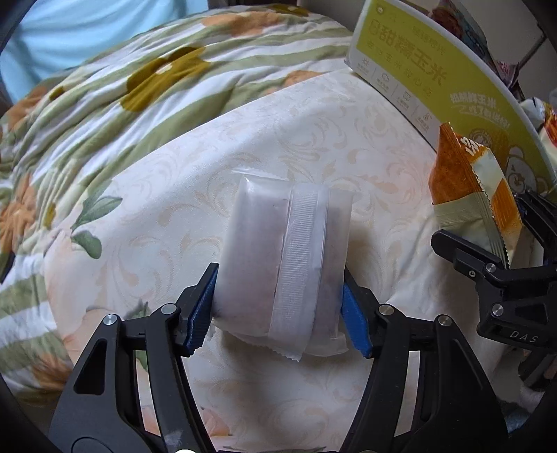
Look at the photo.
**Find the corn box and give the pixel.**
(434, 80)

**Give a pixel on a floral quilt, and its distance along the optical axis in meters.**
(139, 104), 0.388 m

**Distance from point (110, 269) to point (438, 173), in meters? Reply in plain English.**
Approximately 0.228 m.

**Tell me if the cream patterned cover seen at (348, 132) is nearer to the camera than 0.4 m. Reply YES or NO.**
YES

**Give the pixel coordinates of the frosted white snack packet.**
(278, 258)

